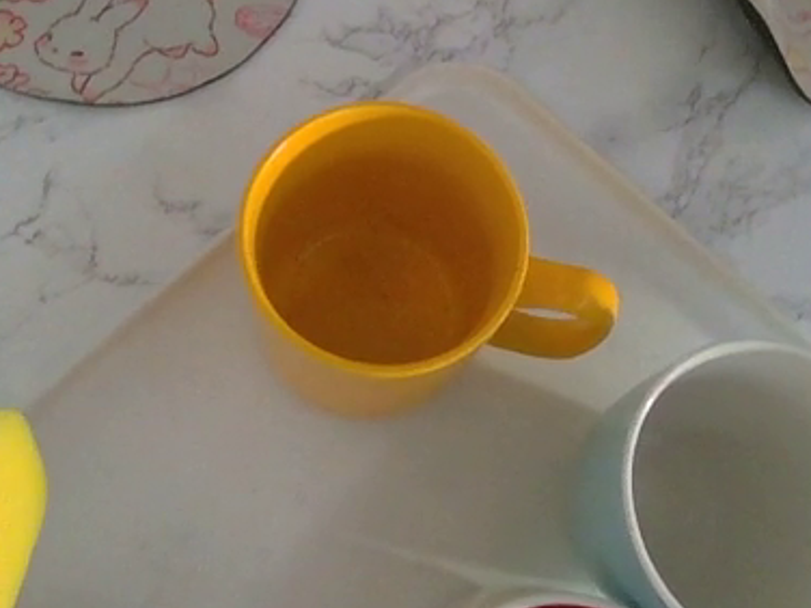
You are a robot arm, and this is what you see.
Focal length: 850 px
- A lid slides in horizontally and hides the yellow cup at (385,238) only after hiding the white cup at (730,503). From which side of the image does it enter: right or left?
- right
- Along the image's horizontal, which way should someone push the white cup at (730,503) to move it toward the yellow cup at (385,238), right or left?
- left
